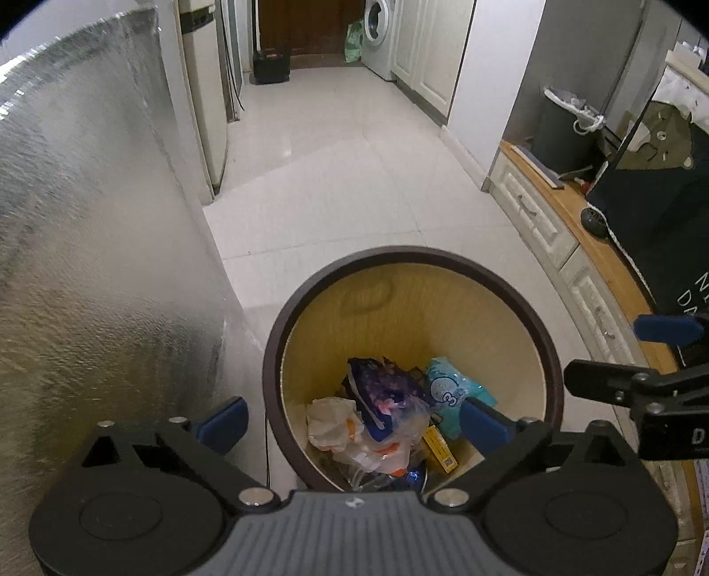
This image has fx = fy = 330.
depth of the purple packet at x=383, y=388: 0.375 m
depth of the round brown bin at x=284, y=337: 0.262 m
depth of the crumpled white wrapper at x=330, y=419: 0.350 m
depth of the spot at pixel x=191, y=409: 0.301 m
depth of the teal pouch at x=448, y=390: 0.372 m
